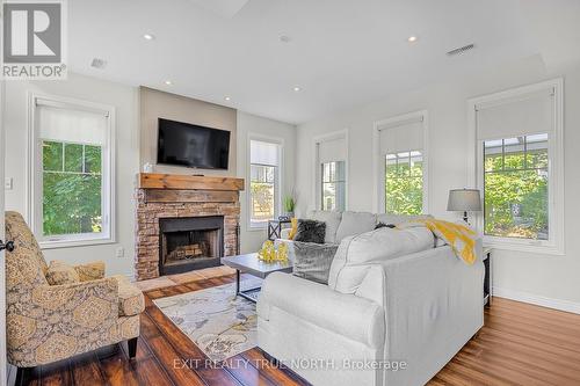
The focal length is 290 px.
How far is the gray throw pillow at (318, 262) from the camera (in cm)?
196.0
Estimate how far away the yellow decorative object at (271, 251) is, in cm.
328.9
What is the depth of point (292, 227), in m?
4.596
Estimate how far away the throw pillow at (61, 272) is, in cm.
199.1
